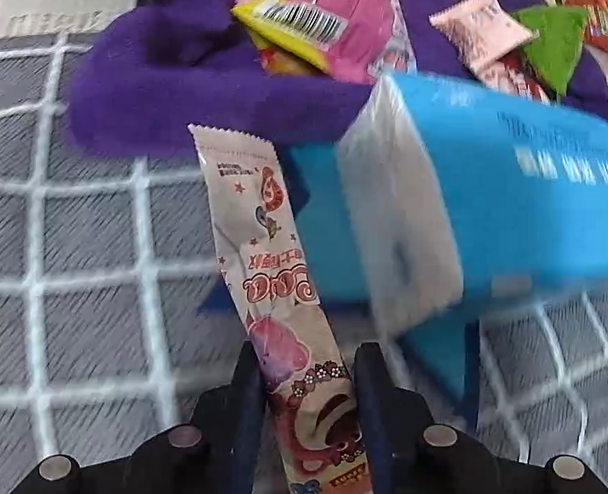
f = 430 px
### Estimate depth: point <420, 365>. In centimeters, please.
15.4

### The purple towel at <149, 82> or point <391, 452>, which one's closer?
point <391, 452>

### Between the blue tissue pack at <512, 208> and point <361, 408>, which is at greater depth?
blue tissue pack at <512, 208>

### what is distance of the long pink snack pack at <261, 236> to the camera
In centimeters, please.
11.9

### Let me know the depth of point <497, 42>. In centimeters, please.
23.0

### How far does point <42, 388> lie from the point of view of this shot in centimeters?
11.3

